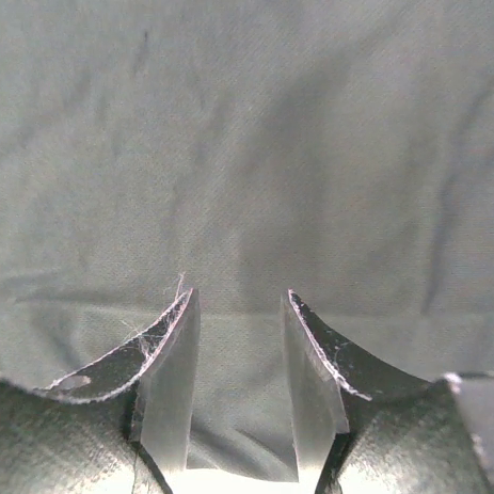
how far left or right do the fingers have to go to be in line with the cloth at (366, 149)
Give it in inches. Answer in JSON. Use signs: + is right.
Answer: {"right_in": 2.1}
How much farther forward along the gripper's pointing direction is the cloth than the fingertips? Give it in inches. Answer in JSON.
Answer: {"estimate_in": 2.4}
